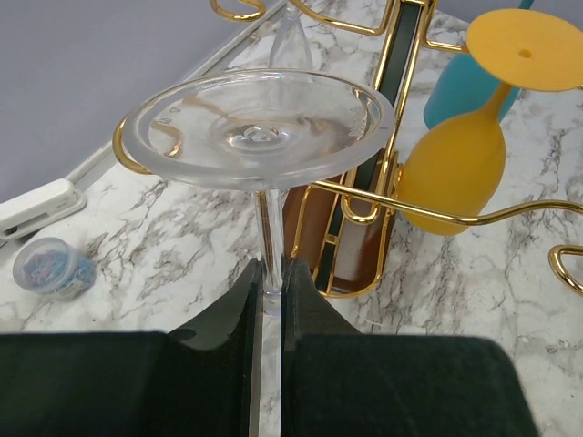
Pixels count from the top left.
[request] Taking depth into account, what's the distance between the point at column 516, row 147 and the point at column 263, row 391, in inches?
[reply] I'd say 18.9 inches.
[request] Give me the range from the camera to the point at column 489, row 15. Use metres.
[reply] Its depth is about 0.223 metres.
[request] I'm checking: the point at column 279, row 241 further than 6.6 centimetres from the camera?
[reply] Yes
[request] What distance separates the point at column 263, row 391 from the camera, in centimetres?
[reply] Roughly 36.9 centimetres.
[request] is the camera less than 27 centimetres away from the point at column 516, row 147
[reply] No
